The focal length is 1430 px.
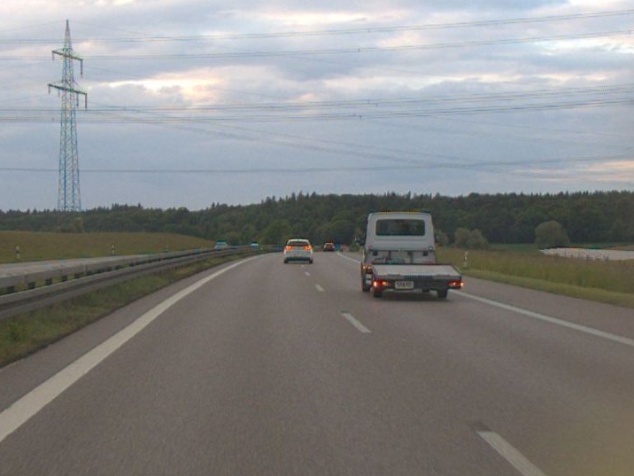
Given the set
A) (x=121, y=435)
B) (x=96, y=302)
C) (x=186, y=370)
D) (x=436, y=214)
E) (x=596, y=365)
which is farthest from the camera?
(x=436, y=214)

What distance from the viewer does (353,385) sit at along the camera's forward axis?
15133 mm

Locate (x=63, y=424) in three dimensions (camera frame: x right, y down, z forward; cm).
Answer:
(-208, 146, 1169)

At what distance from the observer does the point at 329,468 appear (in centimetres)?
968

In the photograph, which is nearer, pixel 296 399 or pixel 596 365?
pixel 296 399

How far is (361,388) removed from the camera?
14.8 m

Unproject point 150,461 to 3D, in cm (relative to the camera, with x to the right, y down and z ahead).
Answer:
(-116, 147, 987)

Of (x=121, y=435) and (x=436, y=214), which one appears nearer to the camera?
(x=121, y=435)

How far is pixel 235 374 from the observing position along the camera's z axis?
16.2m

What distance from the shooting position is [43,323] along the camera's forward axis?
23.8 meters

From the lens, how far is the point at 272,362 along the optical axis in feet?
57.8

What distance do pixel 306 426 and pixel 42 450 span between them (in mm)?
2465

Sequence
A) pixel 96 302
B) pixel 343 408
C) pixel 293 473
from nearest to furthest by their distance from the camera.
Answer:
pixel 293 473, pixel 343 408, pixel 96 302

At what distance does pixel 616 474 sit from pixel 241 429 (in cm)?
330

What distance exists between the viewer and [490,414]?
42.0 feet

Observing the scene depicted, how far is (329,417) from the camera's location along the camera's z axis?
40.7 feet

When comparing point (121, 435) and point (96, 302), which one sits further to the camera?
point (96, 302)

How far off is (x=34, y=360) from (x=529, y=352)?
6.66m

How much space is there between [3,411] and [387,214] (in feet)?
89.5

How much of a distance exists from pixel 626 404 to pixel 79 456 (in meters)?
5.88

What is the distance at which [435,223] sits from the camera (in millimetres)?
39229

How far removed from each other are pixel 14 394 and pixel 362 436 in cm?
414

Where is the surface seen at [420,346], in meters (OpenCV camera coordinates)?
(1.49, 1.49, 20.74)
